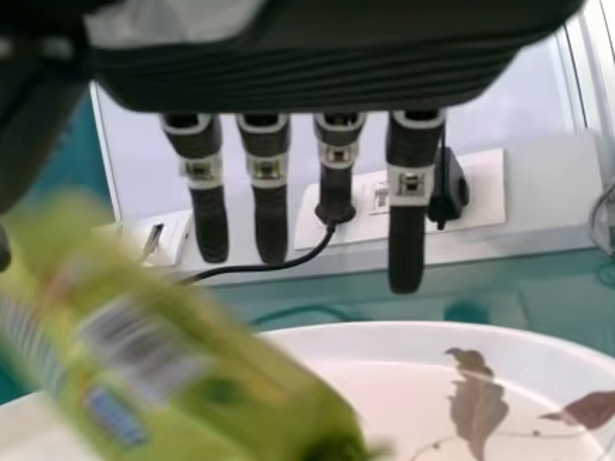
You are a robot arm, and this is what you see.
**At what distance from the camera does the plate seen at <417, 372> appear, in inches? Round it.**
About 9 in from the camera.

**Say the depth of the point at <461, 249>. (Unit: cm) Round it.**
46 cm or so.

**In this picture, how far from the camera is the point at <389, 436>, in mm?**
Maybe 170 mm.

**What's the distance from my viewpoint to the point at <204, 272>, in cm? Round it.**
61 cm.

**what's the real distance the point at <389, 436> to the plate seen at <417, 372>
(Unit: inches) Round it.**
About 2 in, straight-line.

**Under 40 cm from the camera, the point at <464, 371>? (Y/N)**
Y.

